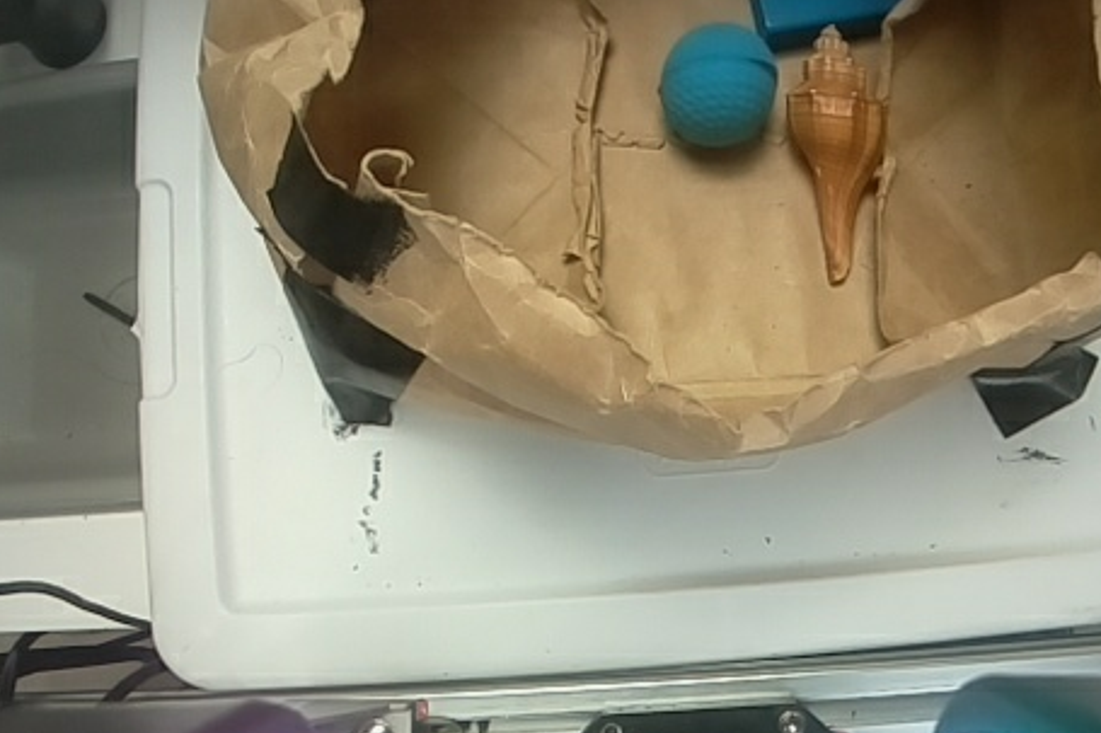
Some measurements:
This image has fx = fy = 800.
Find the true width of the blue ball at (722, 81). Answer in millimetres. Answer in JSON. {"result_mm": 39}
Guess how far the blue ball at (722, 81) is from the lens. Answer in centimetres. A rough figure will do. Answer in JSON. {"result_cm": 26}
